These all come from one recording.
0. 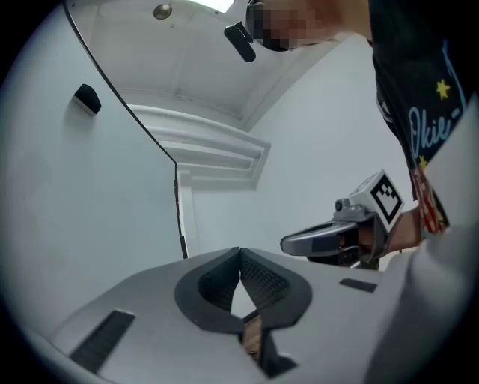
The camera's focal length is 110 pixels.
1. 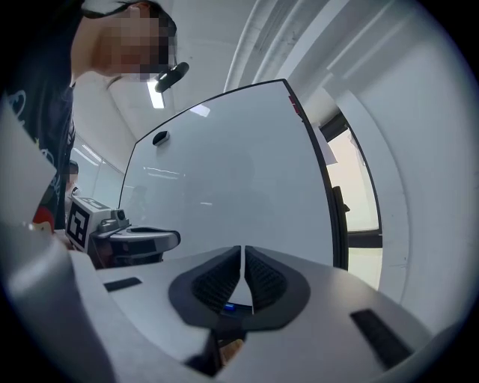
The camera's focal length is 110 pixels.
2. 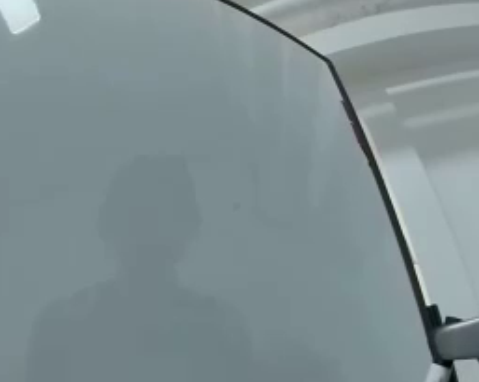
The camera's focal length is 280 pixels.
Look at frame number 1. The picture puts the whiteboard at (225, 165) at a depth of thirty-seven centimetres.
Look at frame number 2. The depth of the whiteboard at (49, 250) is sixteen centimetres.
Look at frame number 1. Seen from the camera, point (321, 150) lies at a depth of twenty-eight centimetres.
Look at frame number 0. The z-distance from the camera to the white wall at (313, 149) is ninety-two centimetres.
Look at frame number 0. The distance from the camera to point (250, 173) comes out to one hundred seventy-four centimetres.
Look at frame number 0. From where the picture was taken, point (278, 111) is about one hundred twenty-six centimetres away.
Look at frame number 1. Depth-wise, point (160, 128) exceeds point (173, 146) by thirteen centimetres.
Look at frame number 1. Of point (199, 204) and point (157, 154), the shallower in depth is point (199, 204).
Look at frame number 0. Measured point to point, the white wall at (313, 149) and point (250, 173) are ninety-eight centimetres apart.
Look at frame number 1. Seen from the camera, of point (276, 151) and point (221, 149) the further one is point (221, 149).
